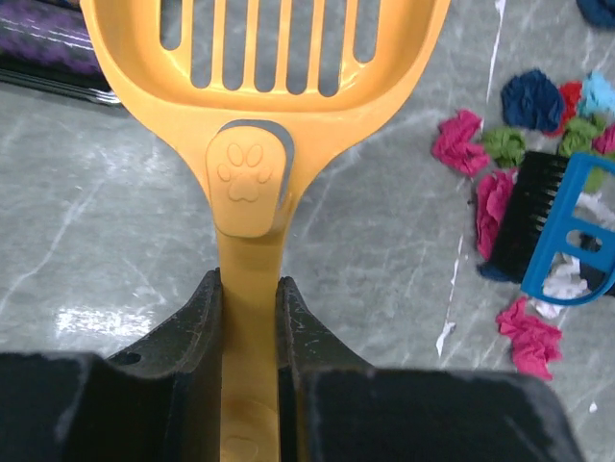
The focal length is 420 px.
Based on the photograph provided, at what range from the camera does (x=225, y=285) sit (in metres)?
0.124

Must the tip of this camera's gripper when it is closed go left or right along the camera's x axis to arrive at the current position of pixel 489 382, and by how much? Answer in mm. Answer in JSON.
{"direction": "right", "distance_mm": 33}

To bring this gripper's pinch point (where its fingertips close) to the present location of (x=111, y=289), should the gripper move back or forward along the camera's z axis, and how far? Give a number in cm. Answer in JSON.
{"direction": "forward", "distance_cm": 15.7}

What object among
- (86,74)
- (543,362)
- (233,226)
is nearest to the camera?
(233,226)

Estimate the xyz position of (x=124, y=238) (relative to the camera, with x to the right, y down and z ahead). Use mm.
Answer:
(-140, 6, 306)

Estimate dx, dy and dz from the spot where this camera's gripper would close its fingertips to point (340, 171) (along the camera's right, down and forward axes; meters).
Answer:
(0.045, -0.067, 0.198)

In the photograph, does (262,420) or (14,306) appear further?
(14,306)

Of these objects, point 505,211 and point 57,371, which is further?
point 505,211

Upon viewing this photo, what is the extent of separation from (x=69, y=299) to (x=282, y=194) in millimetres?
259

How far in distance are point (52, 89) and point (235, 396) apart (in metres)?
0.243

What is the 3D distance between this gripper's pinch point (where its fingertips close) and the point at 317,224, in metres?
0.198

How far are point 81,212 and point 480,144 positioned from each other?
32.5 cm

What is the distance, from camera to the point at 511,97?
36.9 cm

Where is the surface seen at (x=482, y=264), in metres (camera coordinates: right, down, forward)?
(0.155, 0.030, 0.382)

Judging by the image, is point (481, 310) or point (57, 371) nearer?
point (57, 371)

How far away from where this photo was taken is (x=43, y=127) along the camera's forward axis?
0.946 ft

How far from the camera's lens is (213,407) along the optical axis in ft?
0.300

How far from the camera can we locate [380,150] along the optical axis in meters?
0.354

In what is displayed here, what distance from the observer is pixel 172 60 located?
13.6cm

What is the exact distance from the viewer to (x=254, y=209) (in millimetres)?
111

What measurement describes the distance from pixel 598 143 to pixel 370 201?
22.2cm

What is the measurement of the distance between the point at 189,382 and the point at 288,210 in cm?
6.5

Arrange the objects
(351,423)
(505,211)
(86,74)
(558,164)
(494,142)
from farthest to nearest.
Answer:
(494,142) → (505,211) → (558,164) → (86,74) → (351,423)

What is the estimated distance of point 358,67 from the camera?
137 mm

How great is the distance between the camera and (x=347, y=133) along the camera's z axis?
0.119 m

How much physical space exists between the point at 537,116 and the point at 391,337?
221mm

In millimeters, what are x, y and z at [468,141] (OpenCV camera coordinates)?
(134, -75, 359)
